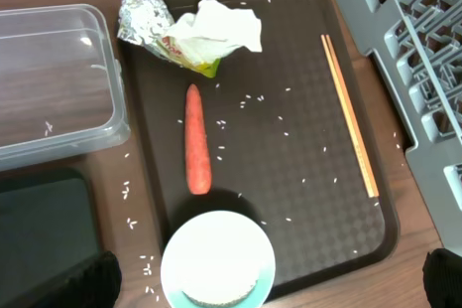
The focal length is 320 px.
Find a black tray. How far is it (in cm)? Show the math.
Location: (337, 236)
Endpoints: (147, 167), (362, 104)
Span in the image = √((362 - 147)² + (167 - 104)²) = 224 px
Real span ≈ 29.9 cm
Distance = focal length × real span / span in the image = 320 × 29.9 / 224 = 42.7 cm
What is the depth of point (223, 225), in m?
0.36
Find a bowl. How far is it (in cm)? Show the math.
Location: (218, 241)
Endpoints: (161, 268), (275, 268)
Span in the image = 275 - 161 = 114 px
Real span ≈ 12.0 cm
Distance = focal length × real span / span in the image = 320 × 12.0 / 114 = 33.7 cm
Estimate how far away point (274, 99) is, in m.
0.43
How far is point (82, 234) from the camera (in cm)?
35.9
